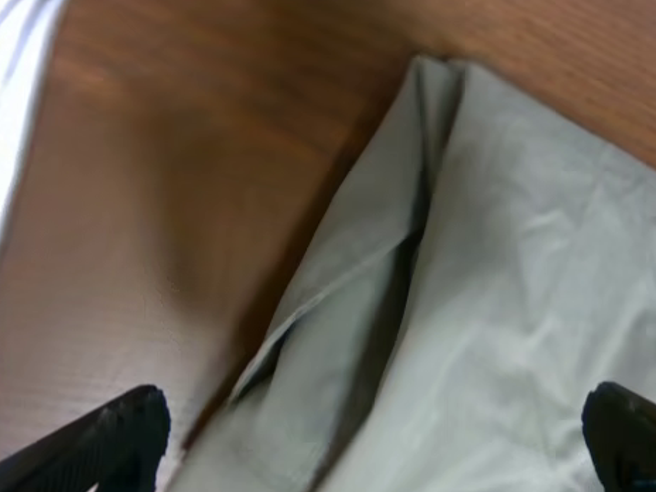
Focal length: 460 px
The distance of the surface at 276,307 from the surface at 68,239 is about 0.086 m.
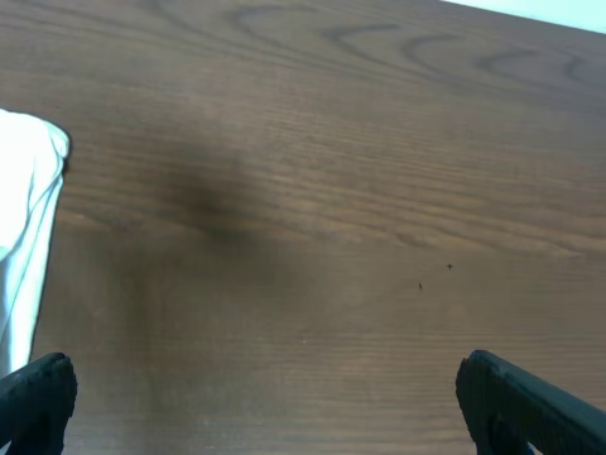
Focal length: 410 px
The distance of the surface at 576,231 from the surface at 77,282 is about 0.471 m.
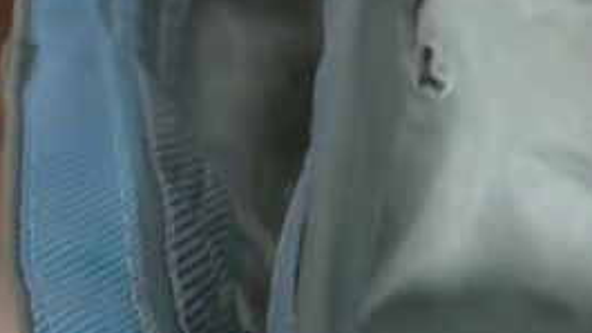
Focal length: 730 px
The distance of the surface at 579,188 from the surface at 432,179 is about 0.063 m.
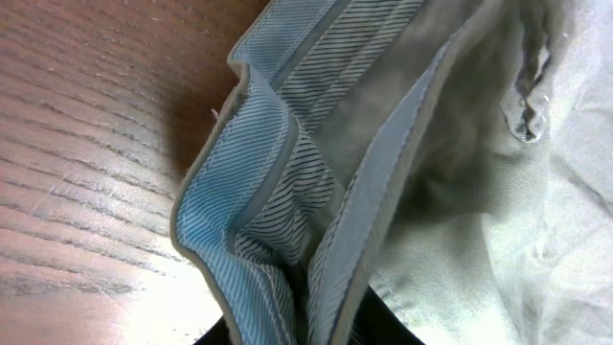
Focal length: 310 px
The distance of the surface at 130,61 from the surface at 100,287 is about 0.082 m.
